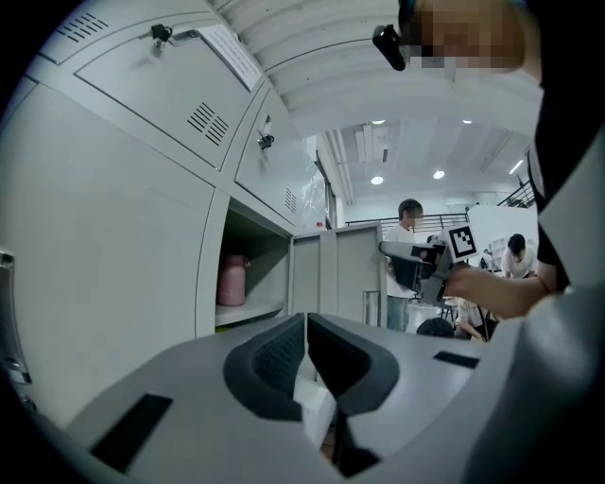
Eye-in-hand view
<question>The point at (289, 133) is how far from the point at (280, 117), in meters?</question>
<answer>Approximately 0.072 meters.</answer>
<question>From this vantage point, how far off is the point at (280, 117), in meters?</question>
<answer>Approximately 0.384 meters.</answer>
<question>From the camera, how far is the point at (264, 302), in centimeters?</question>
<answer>I'd estimate 46.9 centimeters.</answer>
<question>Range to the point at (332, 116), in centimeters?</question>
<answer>The depth is 108.2 centimeters.</answer>
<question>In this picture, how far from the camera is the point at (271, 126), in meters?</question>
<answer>Its depth is about 0.339 meters.</answer>
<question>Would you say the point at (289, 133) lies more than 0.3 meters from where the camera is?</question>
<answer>Yes</answer>
